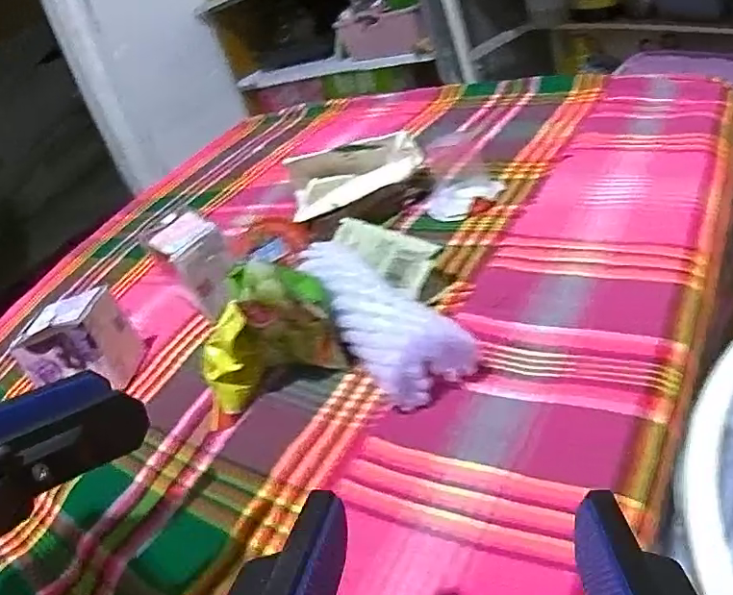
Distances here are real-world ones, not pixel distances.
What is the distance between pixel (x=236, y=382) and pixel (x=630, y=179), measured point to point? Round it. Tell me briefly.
Somewhere around 24 cm.

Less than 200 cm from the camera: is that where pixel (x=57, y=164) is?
no

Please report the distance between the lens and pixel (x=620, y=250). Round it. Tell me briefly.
The depth is 27 cm.

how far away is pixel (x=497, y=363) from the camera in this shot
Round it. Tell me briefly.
Roughly 23 cm.

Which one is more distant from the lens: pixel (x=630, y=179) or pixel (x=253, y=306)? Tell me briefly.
Pixel (x=630, y=179) lies farther out.

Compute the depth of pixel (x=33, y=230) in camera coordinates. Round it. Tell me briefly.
290 cm or so.

